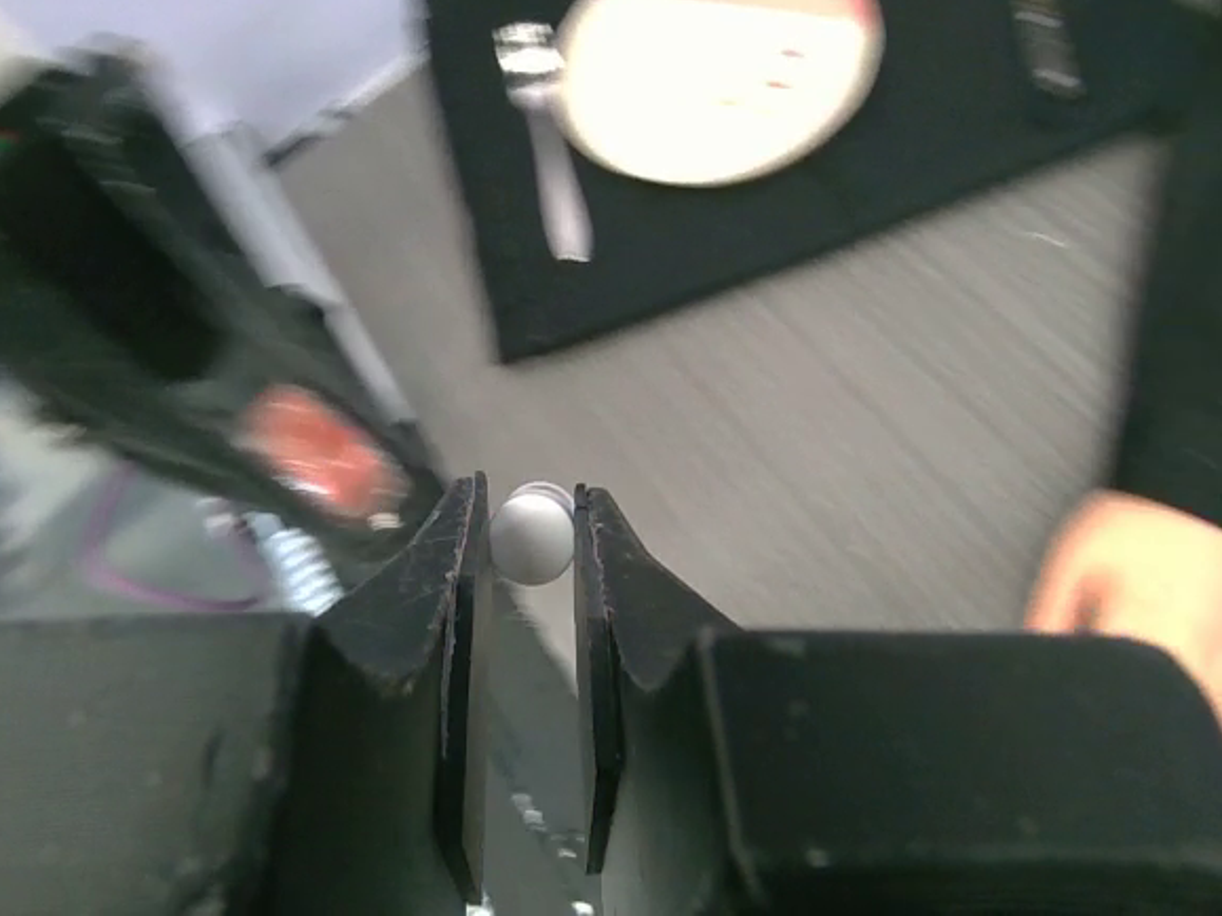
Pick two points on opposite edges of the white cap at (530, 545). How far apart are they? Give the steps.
Physical size ~ 1.9 cm
Endpoints: (530, 484), (530, 585)
Apparent size = 585 - 484 = 101 px
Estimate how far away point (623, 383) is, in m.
0.520
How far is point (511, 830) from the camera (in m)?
0.451
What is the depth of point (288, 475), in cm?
21.0
